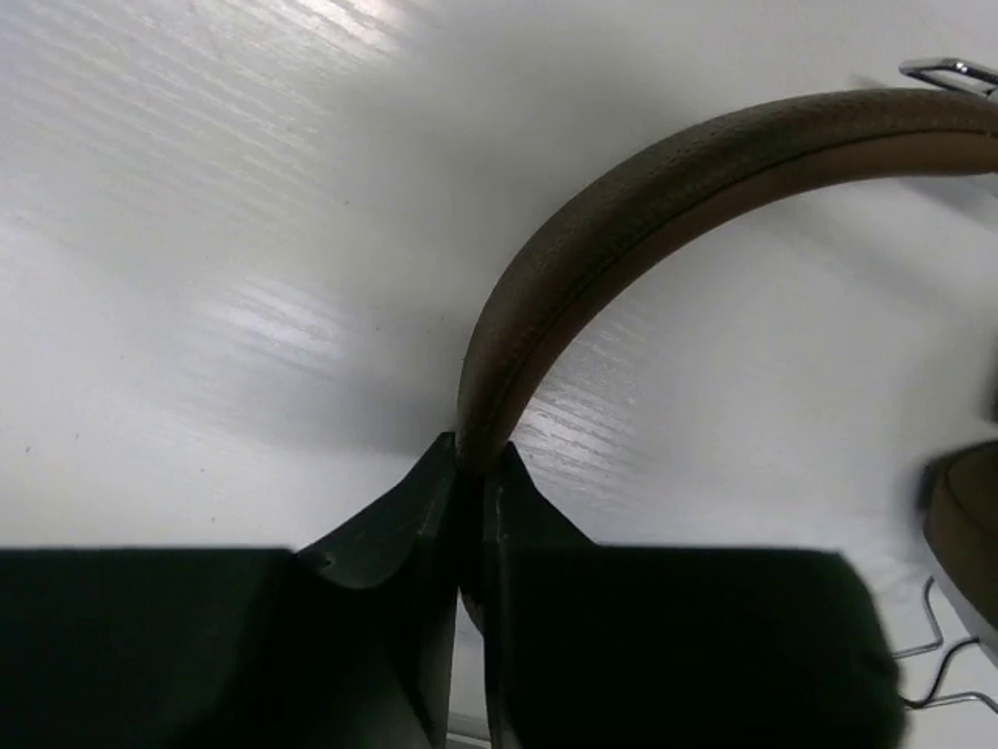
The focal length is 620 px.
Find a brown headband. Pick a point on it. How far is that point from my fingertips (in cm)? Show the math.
Where the fingertips would meet: pixel (474, 448), depth ~ 14.9 cm
Brown headband: pixel (753, 156), depth ~ 9.6 cm
Forward = object depth - fingertip depth = 9.6 - 14.9 = -5.3 cm
Right of the fingertips ~ 4.6 cm
Down from the fingertips ~ -5.2 cm
Total distance = sqrt(forward**2 + right**2 + down**2) = sqrt((-5.3)**2 + 4.6**2 + (-5.2)**2) = 8.7 cm
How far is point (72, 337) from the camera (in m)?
0.129
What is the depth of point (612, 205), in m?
0.104
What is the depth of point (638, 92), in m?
0.121
